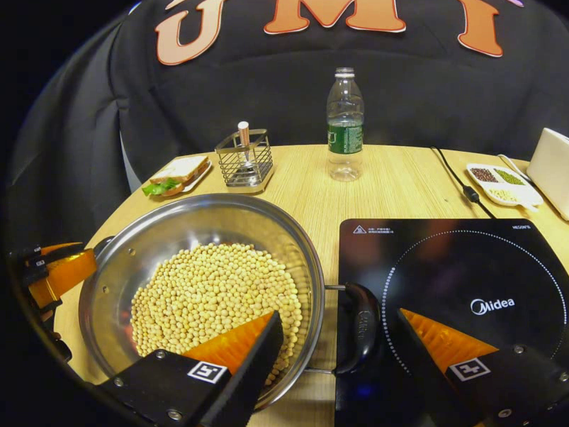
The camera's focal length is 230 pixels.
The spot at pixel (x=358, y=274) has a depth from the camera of 19.1cm.
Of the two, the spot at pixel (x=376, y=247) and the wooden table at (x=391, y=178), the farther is the wooden table at (x=391, y=178).
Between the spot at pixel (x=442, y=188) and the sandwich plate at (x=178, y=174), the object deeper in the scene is the sandwich plate at (x=178, y=174).
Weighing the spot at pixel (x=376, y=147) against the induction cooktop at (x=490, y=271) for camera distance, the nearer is the induction cooktop at (x=490, y=271).
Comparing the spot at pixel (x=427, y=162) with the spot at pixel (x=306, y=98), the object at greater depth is the spot at pixel (x=306, y=98).
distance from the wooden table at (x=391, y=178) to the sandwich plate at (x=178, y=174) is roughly 47.3cm
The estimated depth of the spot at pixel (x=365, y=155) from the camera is 51.9cm.
